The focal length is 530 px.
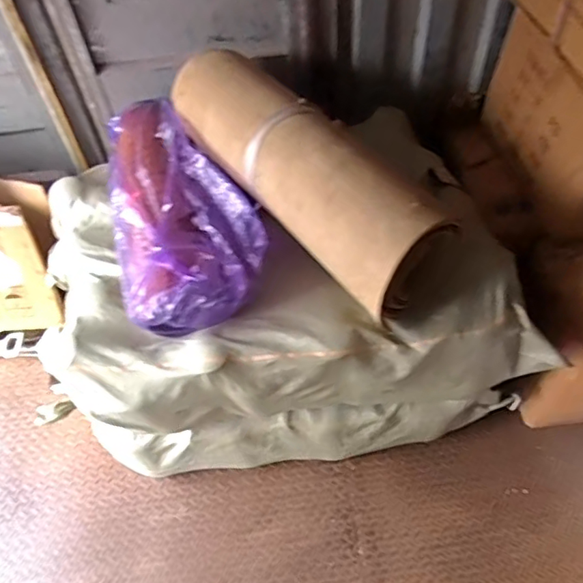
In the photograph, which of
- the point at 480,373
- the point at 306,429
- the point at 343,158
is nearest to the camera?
the point at 343,158

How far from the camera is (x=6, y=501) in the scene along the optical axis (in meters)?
1.45

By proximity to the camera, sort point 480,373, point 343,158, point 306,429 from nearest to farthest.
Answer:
point 343,158
point 480,373
point 306,429

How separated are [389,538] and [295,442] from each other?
36.2 centimetres

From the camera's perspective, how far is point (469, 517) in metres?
1.38

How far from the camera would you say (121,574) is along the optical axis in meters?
1.34

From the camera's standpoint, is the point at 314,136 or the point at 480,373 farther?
the point at 480,373

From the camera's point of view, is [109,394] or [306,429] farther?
[306,429]

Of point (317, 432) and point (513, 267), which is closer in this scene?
point (513, 267)

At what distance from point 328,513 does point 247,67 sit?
1160mm

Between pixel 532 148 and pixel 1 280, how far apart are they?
142.3 centimetres

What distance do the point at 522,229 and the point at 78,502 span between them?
55.59 inches

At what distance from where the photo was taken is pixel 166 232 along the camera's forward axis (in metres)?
1.15

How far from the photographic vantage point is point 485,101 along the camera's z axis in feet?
5.08

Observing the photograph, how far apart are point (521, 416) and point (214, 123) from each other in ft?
3.81

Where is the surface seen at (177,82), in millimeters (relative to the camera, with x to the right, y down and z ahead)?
(-269, -491, 1313)

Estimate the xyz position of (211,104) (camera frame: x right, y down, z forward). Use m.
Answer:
(-0.180, -0.420, 1.246)

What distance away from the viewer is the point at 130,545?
1.39 m

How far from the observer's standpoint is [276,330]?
112.1cm

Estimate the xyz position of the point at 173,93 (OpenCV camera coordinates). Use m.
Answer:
(-0.290, -0.482, 1.360)

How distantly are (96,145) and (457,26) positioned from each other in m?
1.03

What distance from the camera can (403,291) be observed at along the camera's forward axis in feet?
3.56

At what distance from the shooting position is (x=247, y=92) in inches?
47.93
